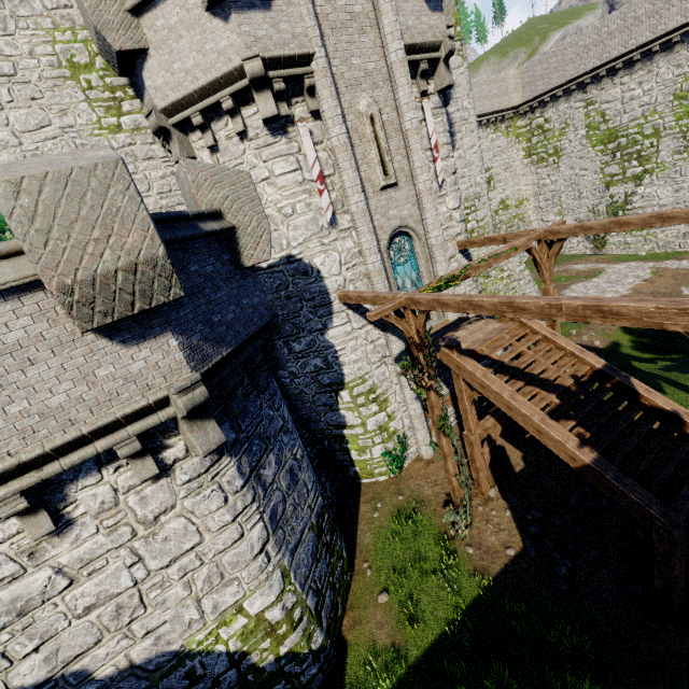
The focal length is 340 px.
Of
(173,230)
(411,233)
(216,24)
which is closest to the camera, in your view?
(173,230)

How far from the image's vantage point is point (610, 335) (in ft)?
57.6

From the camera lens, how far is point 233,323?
6801 millimetres

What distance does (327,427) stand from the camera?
44.8ft

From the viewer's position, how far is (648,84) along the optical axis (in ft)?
76.1

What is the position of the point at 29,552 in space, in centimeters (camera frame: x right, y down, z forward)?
(-475, 314, 519)

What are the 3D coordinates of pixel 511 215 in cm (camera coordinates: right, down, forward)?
(1558, -1197, 3206)

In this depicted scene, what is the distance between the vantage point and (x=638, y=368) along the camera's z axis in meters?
14.4

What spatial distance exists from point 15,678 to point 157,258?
688 centimetres

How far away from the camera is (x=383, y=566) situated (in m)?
10.7

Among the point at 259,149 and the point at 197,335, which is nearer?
the point at 197,335

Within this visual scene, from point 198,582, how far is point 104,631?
1.51 metres

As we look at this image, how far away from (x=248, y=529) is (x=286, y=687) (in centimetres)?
432

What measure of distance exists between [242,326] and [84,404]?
9.76ft

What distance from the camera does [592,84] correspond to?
25578 millimetres

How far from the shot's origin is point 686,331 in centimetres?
418

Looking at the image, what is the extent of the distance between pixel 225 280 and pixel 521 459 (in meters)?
11.7

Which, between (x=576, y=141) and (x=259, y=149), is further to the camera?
(x=576, y=141)

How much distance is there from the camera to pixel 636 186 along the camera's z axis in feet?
84.8

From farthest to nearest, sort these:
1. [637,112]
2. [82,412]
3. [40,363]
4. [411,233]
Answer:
[637,112], [411,233], [82,412], [40,363]

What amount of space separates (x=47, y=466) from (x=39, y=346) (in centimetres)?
173

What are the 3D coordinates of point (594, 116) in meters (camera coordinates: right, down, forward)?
(19.08, -17.36, 26.27)

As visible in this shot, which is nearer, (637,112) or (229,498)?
(229,498)
